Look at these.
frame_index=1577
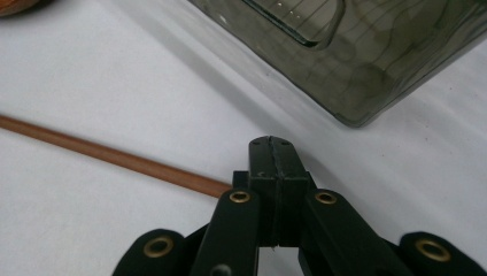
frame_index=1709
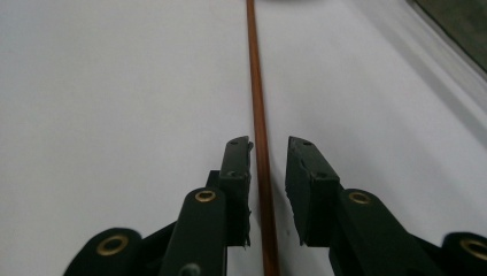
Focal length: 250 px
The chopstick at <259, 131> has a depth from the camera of 12.9 centimetres.
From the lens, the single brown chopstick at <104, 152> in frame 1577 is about 11.5 centimetres away.
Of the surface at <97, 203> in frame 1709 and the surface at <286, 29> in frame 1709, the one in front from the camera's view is the surface at <97, 203> in frame 1709.
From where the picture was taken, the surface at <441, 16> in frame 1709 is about 14.8 centimetres away.
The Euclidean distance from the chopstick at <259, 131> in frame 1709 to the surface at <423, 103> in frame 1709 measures 9.0 centimetres.
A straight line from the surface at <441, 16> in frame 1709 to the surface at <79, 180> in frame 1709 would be 22.1 centimetres long.
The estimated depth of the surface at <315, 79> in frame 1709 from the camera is 14.0 centimetres.
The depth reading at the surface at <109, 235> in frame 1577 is 10.5 centimetres.
